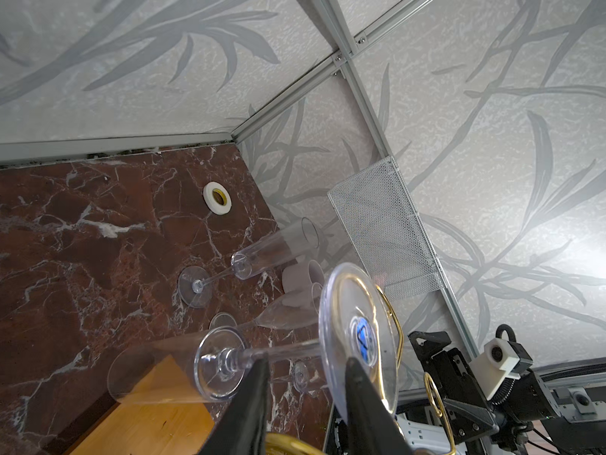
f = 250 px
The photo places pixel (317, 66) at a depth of 67 cm.
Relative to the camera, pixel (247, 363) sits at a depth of 20 cm.
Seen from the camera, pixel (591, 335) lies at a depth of 69 cm.
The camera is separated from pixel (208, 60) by 41 cm.
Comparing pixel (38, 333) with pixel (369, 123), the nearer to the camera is pixel (38, 333).
